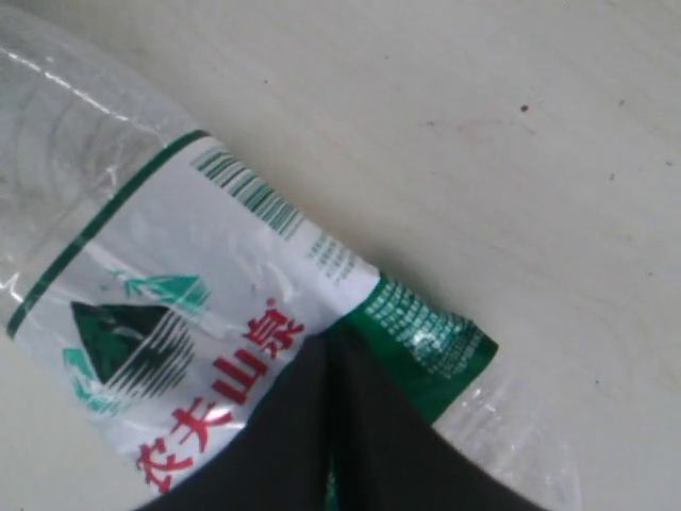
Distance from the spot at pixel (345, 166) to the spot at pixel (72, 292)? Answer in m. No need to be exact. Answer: 0.06 m
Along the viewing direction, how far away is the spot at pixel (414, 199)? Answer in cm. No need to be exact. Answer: 12 cm
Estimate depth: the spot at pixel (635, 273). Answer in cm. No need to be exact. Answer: 11 cm
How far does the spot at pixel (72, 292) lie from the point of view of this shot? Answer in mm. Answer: 106 mm
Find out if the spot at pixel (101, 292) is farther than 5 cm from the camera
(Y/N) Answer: Y
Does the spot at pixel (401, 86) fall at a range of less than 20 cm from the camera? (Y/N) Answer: Y
